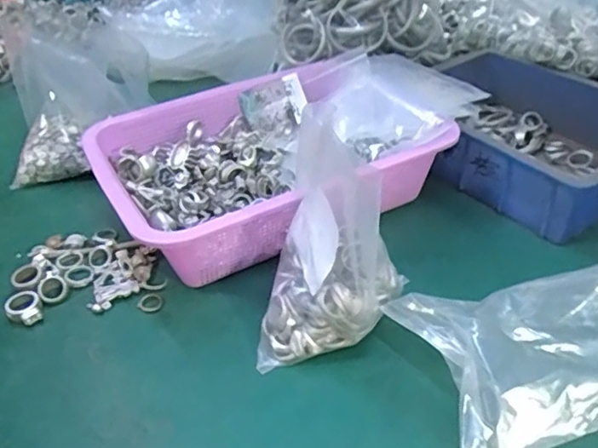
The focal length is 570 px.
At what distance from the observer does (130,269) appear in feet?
1.599

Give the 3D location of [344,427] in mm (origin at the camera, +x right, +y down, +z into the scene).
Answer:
(30, 132, 368)

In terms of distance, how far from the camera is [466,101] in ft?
1.772

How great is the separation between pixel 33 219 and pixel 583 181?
1.632ft

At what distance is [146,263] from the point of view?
0.492 meters

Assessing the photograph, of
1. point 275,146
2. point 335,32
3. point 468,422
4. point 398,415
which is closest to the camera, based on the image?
point 468,422

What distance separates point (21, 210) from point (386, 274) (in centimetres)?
38.1

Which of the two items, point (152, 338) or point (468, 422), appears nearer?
point (468, 422)

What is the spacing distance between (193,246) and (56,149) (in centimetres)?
27.5

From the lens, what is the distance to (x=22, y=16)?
2.942ft

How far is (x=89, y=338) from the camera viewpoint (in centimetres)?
43.3

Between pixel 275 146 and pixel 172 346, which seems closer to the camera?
pixel 172 346

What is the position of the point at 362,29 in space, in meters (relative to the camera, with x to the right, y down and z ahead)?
(0.075, -0.231, 0.672)

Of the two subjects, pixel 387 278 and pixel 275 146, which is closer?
pixel 387 278

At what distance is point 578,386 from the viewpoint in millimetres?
317

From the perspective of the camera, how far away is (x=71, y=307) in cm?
46.0

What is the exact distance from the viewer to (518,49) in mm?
657

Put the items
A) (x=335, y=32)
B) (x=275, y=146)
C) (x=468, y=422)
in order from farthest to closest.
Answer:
(x=335, y=32)
(x=275, y=146)
(x=468, y=422)

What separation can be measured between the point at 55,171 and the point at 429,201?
15.47 inches

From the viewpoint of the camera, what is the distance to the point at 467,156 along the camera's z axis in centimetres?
54.3

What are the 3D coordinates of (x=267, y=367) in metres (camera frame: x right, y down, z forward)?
(-0.022, 0.103, 0.405)

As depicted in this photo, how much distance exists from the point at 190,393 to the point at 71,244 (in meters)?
0.202

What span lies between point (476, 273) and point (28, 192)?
1.498 ft
